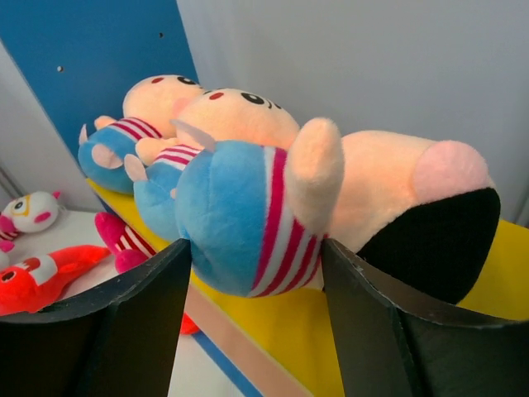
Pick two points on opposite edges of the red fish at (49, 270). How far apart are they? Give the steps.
Physical size ≈ 8.3 cm
Endpoints: (43, 254), (60, 295)
Size in the image = sqrt((60 - 43)^2 + (295 - 254)^2) = 44 px
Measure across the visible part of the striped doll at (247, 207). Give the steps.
Physical size ≈ 6.8 cm
Endpoints: (176, 208), (333, 207)
Size in the image = sqrt((333 - 176)^2 + (208 - 207)^2) = 157 px
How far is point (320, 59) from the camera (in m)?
0.463
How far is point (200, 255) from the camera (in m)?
0.137
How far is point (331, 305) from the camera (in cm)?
13.1
